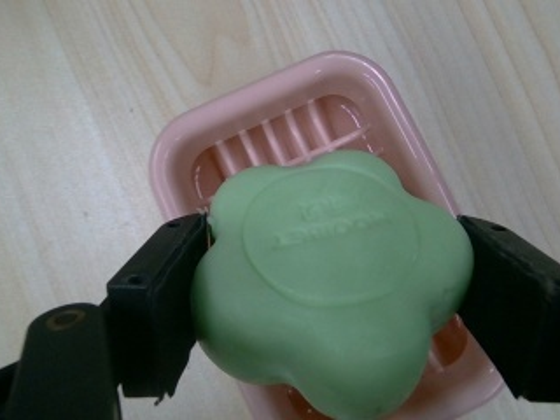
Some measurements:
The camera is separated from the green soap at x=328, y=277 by 6.5 cm.
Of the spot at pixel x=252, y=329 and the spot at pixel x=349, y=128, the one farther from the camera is the spot at pixel x=349, y=128.
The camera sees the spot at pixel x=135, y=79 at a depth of 15.9 cm.
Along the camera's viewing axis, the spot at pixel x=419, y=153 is 12.1 cm out.
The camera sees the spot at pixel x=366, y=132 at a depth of 12.9 cm.
